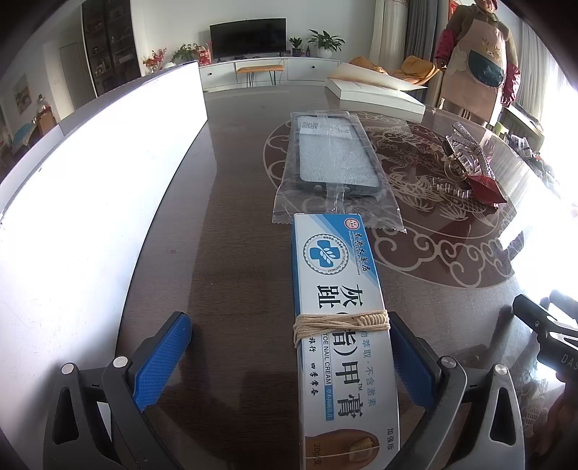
Depth reading at pixel column 234, row 269 (centimeters)?
=> 13.7cm
Where along the depth axis is pixel column 457, row 352, counting from the camera (centimeters)?
=> 10.0cm
Estimate the distance from the camera to pixel column 129, row 223. I need it in centimeters.
=> 12.9cm
How far does pixel column 457, row 352 sit from pixel column 129, row 223 (centimeters)?
=> 23.8cm
Depth of pixel column 402, row 423 from the viewer (centimeters)?
=> 7.9cm
What is the distance between the camera and pixel column 394, row 127 (centimeters)?
=> 28.7cm
